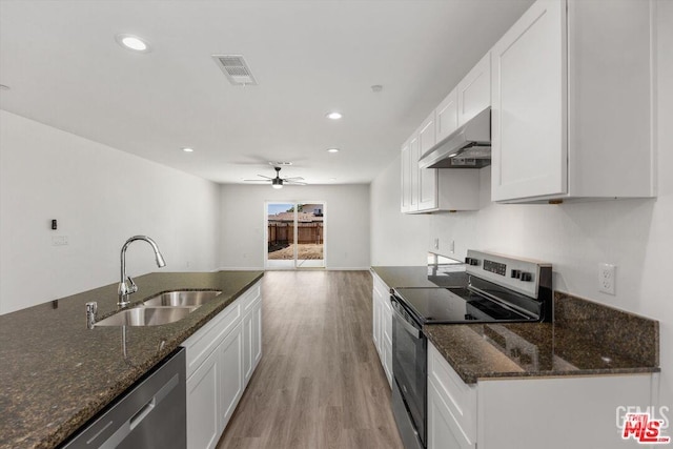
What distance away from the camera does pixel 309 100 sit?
278cm

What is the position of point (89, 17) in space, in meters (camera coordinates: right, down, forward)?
(-1.29, -1.08, 1.67)

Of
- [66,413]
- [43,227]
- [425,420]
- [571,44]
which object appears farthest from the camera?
[43,227]

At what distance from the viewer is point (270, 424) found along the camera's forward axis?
223cm

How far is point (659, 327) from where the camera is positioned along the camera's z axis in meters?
1.09

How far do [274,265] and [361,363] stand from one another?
6.54 meters

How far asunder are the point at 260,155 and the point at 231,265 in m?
5.11

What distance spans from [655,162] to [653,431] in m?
0.93

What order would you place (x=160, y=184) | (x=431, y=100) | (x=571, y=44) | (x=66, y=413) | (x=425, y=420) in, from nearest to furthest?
(x=66, y=413)
(x=571, y=44)
(x=425, y=420)
(x=431, y=100)
(x=160, y=184)

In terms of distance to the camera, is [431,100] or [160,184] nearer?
[431,100]

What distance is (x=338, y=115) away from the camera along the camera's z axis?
3.15m

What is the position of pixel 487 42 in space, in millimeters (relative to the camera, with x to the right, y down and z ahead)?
(892, -1075, 1882)

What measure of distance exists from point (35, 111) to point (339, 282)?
18.7ft

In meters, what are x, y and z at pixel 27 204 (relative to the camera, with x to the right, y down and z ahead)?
(-3.29, -0.21, 3.40)

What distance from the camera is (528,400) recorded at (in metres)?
1.06

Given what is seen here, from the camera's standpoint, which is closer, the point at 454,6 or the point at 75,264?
the point at 454,6

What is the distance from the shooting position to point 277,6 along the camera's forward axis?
1.57m

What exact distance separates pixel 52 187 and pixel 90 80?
2.00 m

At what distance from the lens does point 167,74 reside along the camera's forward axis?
7.54 ft

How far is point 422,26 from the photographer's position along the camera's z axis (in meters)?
1.73

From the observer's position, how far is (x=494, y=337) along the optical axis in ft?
4.53

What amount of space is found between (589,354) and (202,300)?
230 cm

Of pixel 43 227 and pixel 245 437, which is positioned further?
pixel 43 227
